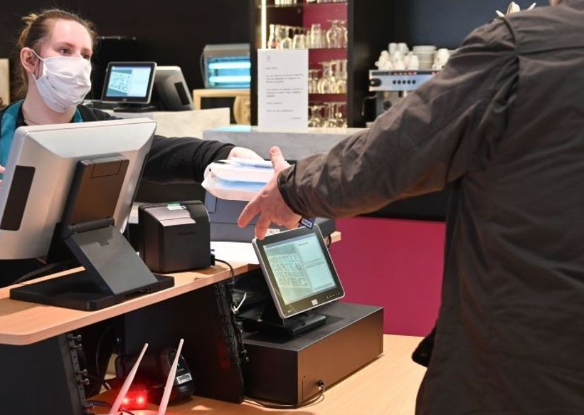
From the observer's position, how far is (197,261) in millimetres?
2161

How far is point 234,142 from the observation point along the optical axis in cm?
400

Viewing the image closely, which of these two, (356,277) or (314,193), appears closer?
(314,193)

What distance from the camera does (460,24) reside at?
20.2 feet

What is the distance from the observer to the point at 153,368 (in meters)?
2.28

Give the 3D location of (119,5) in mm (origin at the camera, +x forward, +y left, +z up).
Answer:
(7087, 1295, 1521)

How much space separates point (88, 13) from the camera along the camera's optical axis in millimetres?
7235

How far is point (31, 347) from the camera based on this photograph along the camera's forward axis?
1.79 meters

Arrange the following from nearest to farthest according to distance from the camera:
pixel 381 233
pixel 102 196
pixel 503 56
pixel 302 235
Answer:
pixel 503 56, pixel 102 196, pixel 302 235, pixel 381 233

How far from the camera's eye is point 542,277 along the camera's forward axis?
1.43 m

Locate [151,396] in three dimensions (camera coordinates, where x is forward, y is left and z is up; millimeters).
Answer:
(2252, 332, -444)

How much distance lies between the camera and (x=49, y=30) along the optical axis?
265 cm

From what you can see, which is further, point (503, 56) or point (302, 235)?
point (302, 235)

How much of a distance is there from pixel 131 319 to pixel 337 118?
3679mm

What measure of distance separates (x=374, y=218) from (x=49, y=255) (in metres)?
1.40

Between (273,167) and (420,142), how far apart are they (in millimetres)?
653

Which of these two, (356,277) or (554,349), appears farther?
(356,277)

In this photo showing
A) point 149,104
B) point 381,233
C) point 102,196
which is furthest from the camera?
point 149,104

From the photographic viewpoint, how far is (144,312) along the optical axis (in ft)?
7.66

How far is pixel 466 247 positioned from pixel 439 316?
0.13m

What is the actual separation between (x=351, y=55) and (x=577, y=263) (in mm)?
4423

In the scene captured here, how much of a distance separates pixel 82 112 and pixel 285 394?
1.03 m

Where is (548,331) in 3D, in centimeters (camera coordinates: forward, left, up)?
(144, -38, -18)
